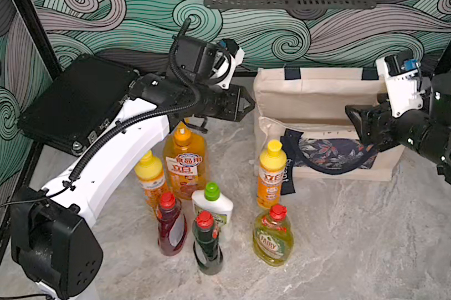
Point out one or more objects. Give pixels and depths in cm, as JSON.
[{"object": "white bottle green cap", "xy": [210, 199], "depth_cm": 78.3}, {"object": "dark green bottle red cap", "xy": [209, 257], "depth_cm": 77.3}, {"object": "red liquid bottle red cap", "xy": [172, 235], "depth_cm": 80.3}, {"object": "yellow-green bottle red cap", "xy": [274, 239], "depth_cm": 79.1}]
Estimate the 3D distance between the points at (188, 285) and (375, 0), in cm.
75.5
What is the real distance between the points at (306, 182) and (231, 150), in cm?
21.1
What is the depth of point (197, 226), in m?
0.738
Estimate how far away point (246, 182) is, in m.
1.000
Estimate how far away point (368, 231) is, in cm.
91.9
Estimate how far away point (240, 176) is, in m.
1.010
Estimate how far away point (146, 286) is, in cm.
84.0
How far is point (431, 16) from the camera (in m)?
1.126
